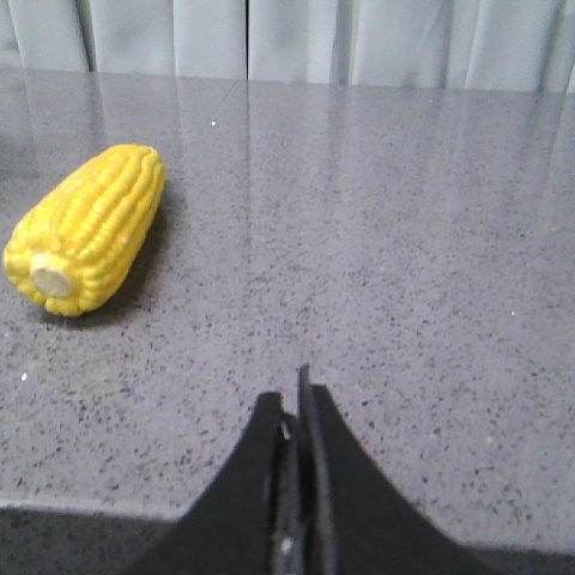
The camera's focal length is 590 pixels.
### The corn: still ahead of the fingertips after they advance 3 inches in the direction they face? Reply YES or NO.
YES

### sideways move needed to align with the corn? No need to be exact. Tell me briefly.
4 inches to the left.

